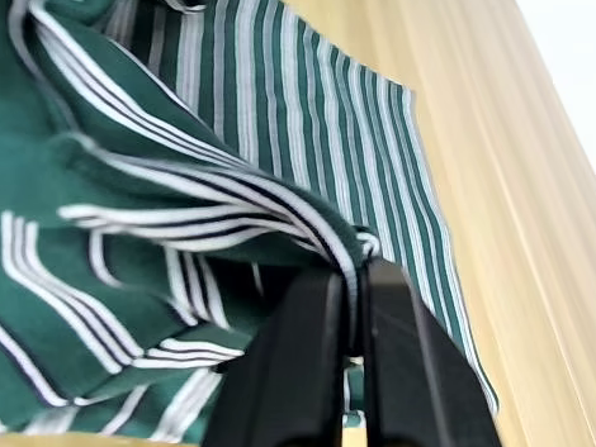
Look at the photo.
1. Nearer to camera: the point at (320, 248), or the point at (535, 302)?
point at (320, 248)
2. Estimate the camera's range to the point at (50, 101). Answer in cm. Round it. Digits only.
14
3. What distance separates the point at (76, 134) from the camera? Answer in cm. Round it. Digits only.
14
